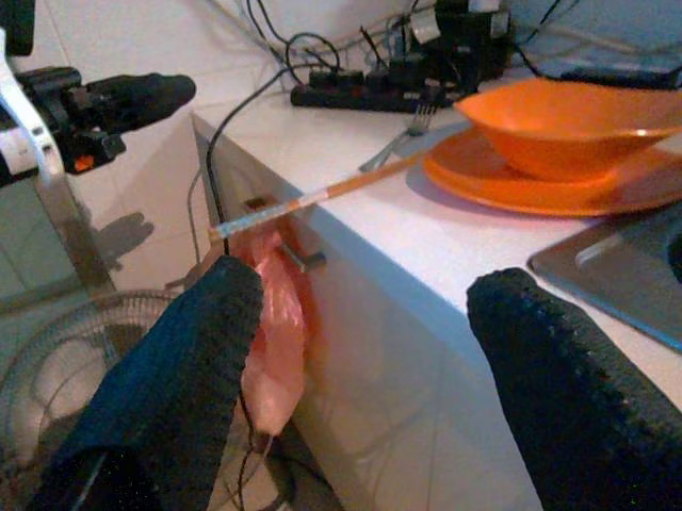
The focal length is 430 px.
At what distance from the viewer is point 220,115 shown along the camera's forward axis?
710 millimetres

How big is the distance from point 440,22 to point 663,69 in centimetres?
34.3

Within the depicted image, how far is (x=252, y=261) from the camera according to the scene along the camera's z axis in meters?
0.522

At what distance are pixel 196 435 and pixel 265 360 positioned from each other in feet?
1.597

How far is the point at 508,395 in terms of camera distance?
8.4cm

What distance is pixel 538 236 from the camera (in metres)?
0.314

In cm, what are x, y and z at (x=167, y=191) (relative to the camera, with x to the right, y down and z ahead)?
(-32.0, -10.6, 80.4)

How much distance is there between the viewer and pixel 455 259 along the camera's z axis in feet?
0.992

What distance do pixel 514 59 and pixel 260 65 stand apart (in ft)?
1.489

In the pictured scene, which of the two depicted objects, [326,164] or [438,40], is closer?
[326,164]

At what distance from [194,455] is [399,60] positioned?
620 mm

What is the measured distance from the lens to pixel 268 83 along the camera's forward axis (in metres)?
0.777

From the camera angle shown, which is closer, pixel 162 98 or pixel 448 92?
pixel 162 98

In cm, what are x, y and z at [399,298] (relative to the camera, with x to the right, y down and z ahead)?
(4.5, 3.7, 31.2)

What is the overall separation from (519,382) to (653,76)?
2.210 ft

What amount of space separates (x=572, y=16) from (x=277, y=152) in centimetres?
51.2

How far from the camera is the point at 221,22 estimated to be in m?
0.719

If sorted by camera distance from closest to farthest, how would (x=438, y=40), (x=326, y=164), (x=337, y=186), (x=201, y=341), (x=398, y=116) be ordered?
(x=201, y=341), (x=337, y=186), (x=326, y=164), (x=398, y=116), (x=438, y=40)

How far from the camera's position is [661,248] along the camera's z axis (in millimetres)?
293

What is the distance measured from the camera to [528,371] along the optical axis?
0.078m

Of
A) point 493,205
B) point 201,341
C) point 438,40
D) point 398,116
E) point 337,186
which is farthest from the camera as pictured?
point 438,40

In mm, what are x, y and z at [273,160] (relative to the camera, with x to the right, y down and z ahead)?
(-76, -104, 508)

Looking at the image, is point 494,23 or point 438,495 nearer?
point 438,495
